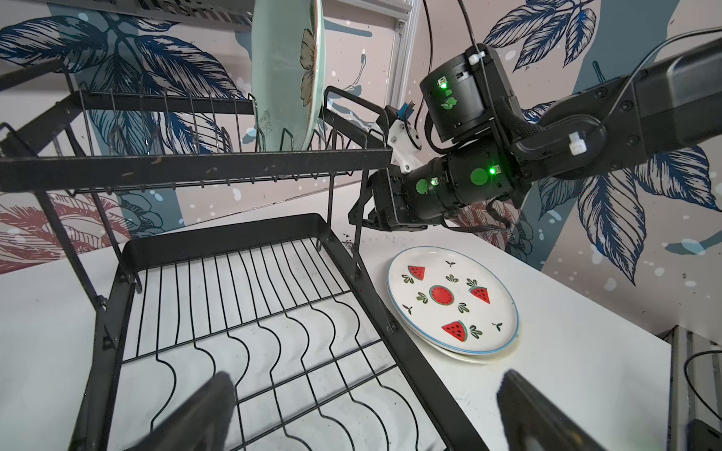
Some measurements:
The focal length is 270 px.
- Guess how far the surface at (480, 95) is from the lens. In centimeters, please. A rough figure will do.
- ~23cm
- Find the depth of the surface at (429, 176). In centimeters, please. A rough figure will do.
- ~29cm
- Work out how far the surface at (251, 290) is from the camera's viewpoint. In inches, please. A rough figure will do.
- ~15in
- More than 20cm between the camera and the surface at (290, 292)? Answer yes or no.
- Yes
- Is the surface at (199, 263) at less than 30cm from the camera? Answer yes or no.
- No
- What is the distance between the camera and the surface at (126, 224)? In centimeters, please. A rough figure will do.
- ~51cm
